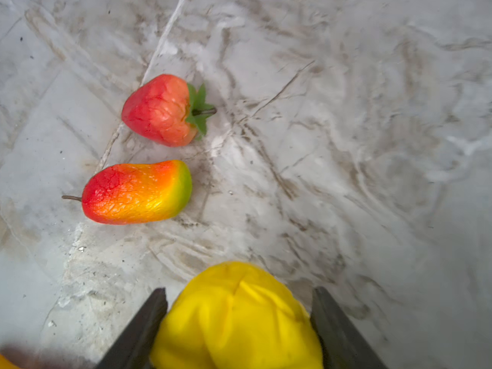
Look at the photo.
[INFO] the red strawberry at (x=165, y=112) physical width: 2.7 inches
